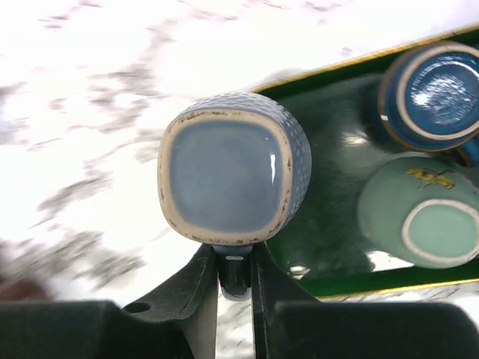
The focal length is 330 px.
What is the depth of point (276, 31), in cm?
27.4
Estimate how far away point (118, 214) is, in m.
0.34
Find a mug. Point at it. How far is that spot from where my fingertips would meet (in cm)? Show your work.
Where the fingertips would meet: at (235, 245), depth ≈ 14.9 cm
Mug: at (422, 212), depth ≈ 21.2 cm
Forward = object depth − fingertip depth = 21.2 − 14.9 = 6.3 cm
Right of the fingertips ≈ 11.9 cm
Down from the fingertips ≈ -1.3 cm
Distance = √(forward² + right² + down²) = √(6.3² + 11.9² + (-1.3)²) = 13.5 cm
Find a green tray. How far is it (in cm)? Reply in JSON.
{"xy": [322, 248], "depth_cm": 29.3}
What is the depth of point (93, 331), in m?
0.03
